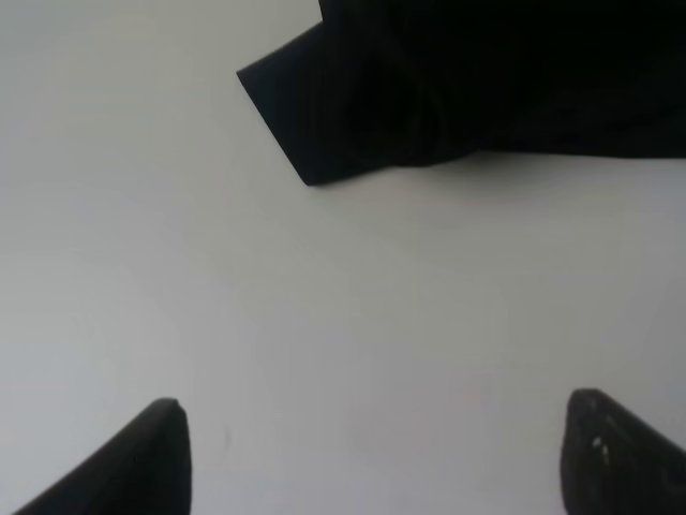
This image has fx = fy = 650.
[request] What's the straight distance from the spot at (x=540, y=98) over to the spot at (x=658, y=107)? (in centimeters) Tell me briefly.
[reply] 6.4cm
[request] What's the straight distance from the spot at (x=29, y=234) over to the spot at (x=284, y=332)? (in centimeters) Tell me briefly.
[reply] 16.3cm
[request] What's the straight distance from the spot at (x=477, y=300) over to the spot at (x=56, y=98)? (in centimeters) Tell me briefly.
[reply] 28.1cm
